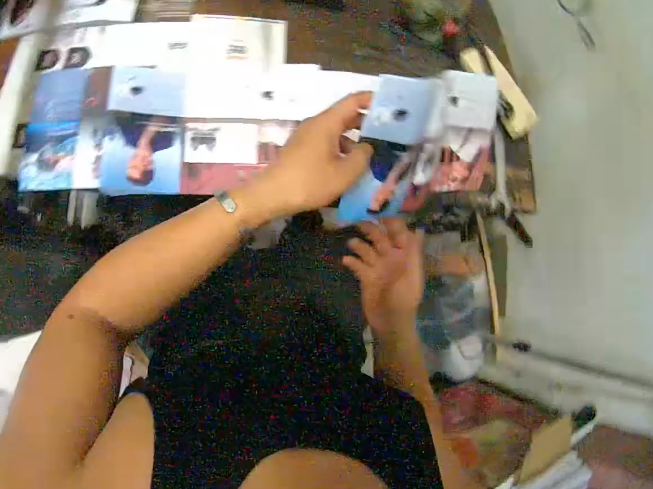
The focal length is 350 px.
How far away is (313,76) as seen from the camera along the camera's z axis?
1.525ft

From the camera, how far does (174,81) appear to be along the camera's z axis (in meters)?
0.407

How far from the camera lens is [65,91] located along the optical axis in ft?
1.203

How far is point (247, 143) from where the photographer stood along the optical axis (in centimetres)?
44.1

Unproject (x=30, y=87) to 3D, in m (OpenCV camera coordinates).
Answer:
(-0.439, -0.241, 0.350)

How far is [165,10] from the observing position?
0.423m

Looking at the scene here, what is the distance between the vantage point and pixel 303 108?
45.7 cm

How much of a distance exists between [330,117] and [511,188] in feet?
1.384

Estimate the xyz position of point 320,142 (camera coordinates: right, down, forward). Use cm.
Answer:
(-0.4, -9.2, 30.9)

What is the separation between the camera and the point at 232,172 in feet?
1.469

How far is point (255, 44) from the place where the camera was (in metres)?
0.467

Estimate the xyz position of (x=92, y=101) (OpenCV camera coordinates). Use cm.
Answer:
(-31.8, -20.1, 37.8)

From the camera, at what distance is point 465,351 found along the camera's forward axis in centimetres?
94.5
